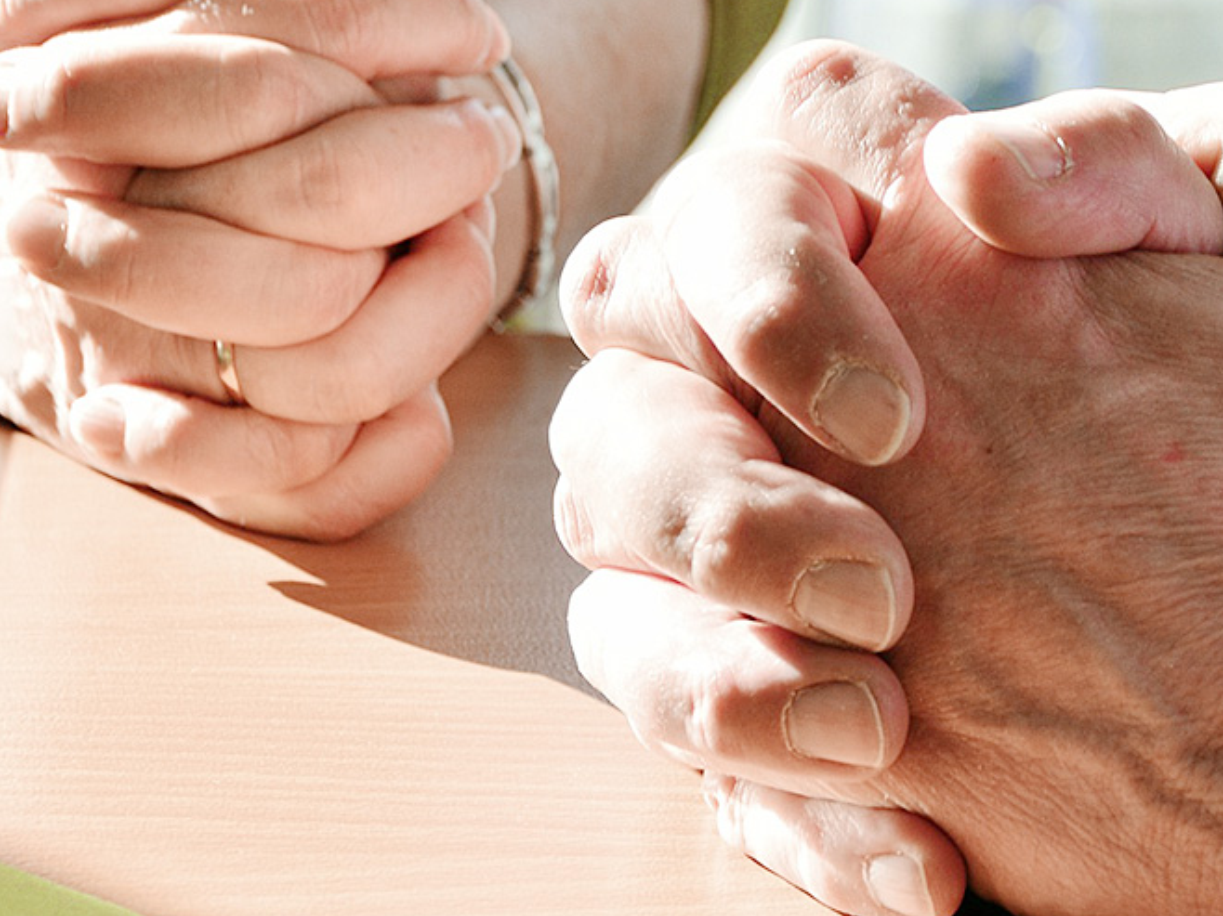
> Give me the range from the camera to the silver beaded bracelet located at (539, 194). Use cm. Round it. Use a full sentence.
Relative to the camera, the silver beaded bracelet located at (539, 194) sits at a depth of 46 cm.
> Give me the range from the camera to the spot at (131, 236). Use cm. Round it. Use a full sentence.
Relative to the camera, the spot at (131, 236) sits at a depth of 37 cm.
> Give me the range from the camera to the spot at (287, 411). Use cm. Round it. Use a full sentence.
Relative to the camera, the spot at (287, 411) sits at a depth of 38 cm.
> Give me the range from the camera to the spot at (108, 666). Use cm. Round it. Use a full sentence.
Relative to the camera, the spot at (108, 666) sits at a depth of 34 cm.
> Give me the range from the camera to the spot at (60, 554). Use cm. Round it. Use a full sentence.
Relative to the camera, the spot at (60, 554) sits at a depth of 36 cm.
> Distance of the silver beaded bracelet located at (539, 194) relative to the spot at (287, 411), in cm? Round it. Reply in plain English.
Straight-line distance, the spot at (287, 411) to the silver beaded bracelet located at (539, 194): 10 cm.
